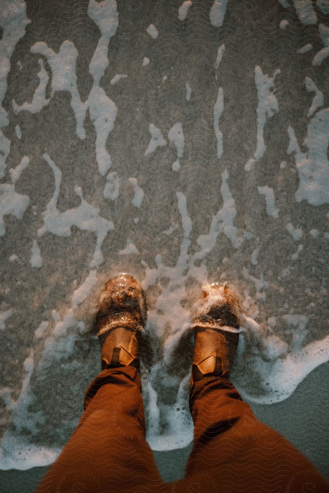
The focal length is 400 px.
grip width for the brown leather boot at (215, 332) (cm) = 11
